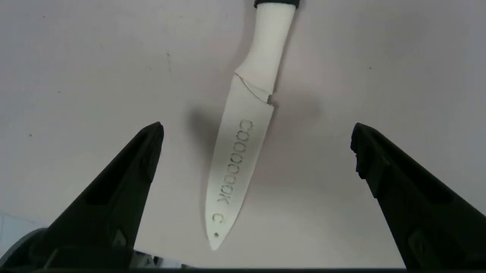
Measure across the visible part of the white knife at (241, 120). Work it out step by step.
True size ≈ 3.0 cm
Endpoints: (222, 116), (266, 127)
Size in the image = sqrt((266 - 222)^2 + (127 - 116)^2) = 45 px
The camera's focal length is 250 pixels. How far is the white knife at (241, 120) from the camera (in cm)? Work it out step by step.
Distance = focal length * true size / size in the image = 250 * 3.0 / 45 = 16.7 cm
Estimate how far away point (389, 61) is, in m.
0.16
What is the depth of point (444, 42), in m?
0.15
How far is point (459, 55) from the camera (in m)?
0.15
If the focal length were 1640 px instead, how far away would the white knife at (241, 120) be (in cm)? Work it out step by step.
Distance = focal length * true size / size in the image = 1640 * 3.0 / 45 = 109.3 cm
